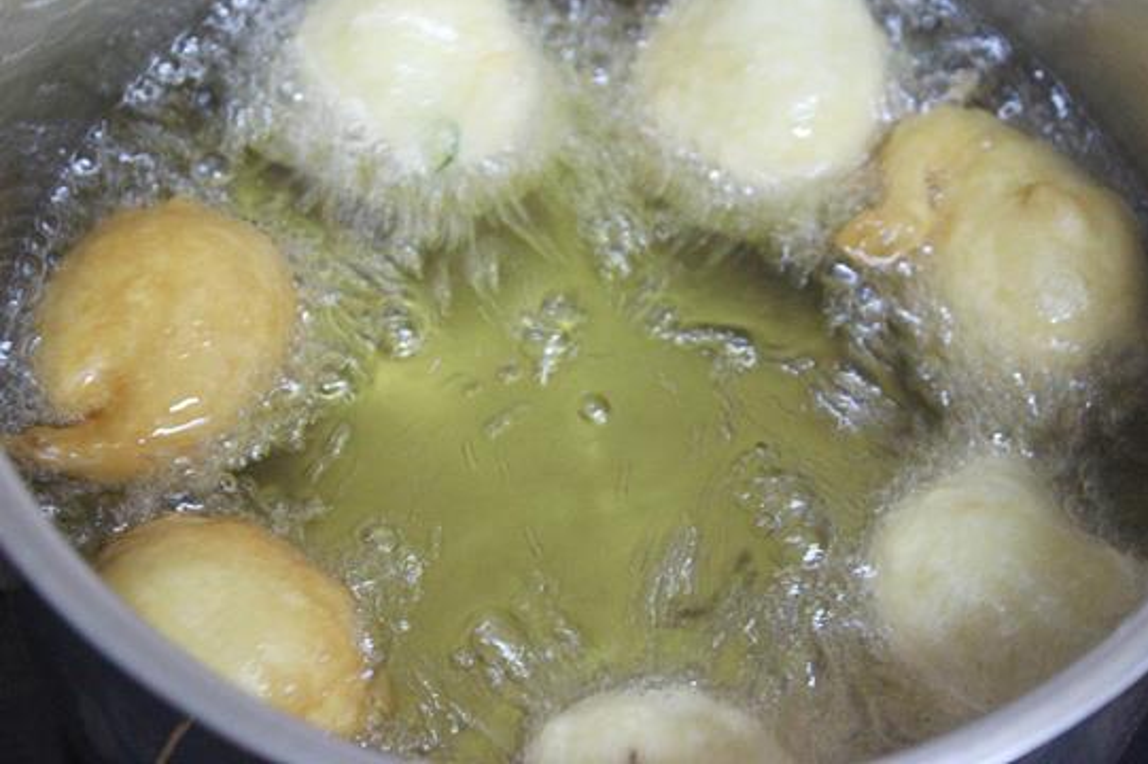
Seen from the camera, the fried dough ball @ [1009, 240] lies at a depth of 384 millimetres.
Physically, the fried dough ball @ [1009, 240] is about 46 millimetres in length.
